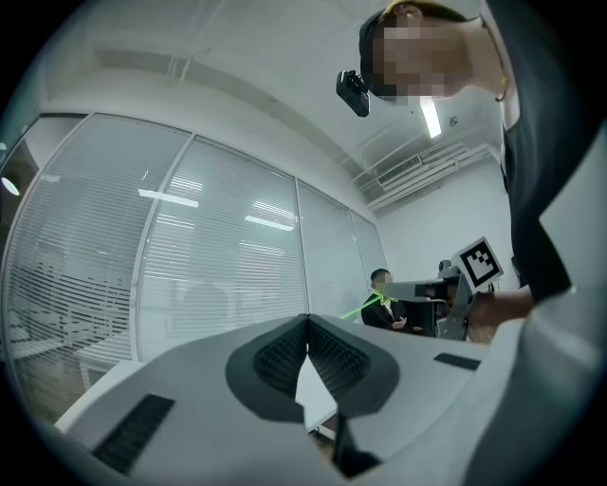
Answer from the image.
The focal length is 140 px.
From where the picture was taken, point 242,168 is about 1.10 metres away.
A string stretched from point 242,168 to point 294,111 would measure 1.52 metres.
Measured in 3D, the distance from point 249,212 to point 313,218 is 0.70 metres.
Along the camera's viewing axis, point 388,187 is 2.44 metres out.
